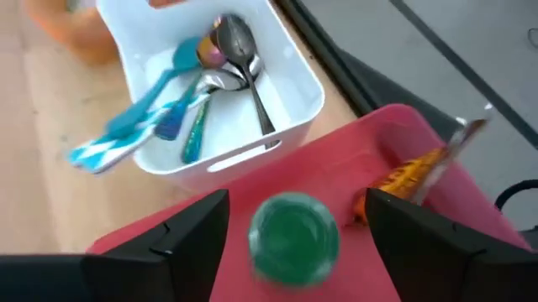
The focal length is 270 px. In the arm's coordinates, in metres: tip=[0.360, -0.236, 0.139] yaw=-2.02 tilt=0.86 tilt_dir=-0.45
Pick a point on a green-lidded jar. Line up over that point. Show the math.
Green-lidded jar: at (293, 235)
Where the gripper would land: (292, 215)
Error right in the picture ≈ 0.001 m
Error up in the picture ≈ -0.009 m
Picture right, in the arm's axes = (cos(yaw), sin(yaw)) = (cos(-2.02), sin(-2.02)) = (-0.434, -0.901)
Picture up, in the arm's axes = (-sin(yaw), cos(yaw)) = (0.901, -0.434)
Move = error right × picture right + error up × picture up = 0.001 × (-0.434, -0.901) + (-0.009) × (0.901, -0.434) = (-0.009, 0.003) m
New position = tip + move = (0.360, -0.236) + (-0.009, 0.003) = (0.351, -0.233) m
Length of the move = √((-0.009)² + 0.003²) = 0.009 m
Lined up before moving (within 0.02 m)? 0.009 < 0.02, so yes
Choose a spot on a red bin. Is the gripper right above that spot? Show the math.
Red bin: at (403, 143)
Where the gripper would land: (292, 215)
Error right in the picture ≈ 0.100 m
Error up in the picture ≈ 0.077 m
Picture right, in the arm's axes = (cos(yaw), sin(yaw)) = (cos(-2.02), sin(-2.02)) = (-0.434, -0.901)
Picture up, in the arm's axes = (-sin(yaw), cos(yaw)) = (0.901, -0.434)
Move = error right × picture right + error up × picture up = 0.100 × (-0.434, -0.901) + 0.077 × (0.901, -0.434) = (0.026, -0.124) m
New position = tip + move = (0.360, -0.236) + (0.026, -0.124) = (0.386, -0.360) m
Length of the move = √(0.026² + (-0.124)²) = 0.127 m
Lined up (within 0.02 m)? 0.127 ≥ 0.02, so no
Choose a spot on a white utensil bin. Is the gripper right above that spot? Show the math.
White utensil bin: at (293, 84)
Where the gripper would land: (292, 215)
Error right in the picture ≈ 0.010 m
Error up in the picture ≈ 0.131 m
Picture right, in the arm's axes = (cos(yaw), sin(yaw)) = (cos(-2.02), sin(-2.02)) = (-0.434, -0.901)
Picture up, in the arm's axes = (-sin(yaw), cos(yaw)) = (0.901, -0.434)
Move = error right × picture right + error up × picture up = 0.010 × (-0.434, -0.901) + 0.131 × (0.901, -0.434) = (0.114, -0.066) m
New position = tip + move = (0.360, -0.236) + (0.114, -0.066) = (0.474, -0.302) m
Length of the move = √(0.114² + (-0.066)²) = 0.132 m
Lined up (within 0.02 m)? 0.132 ≥ 0.02, so no
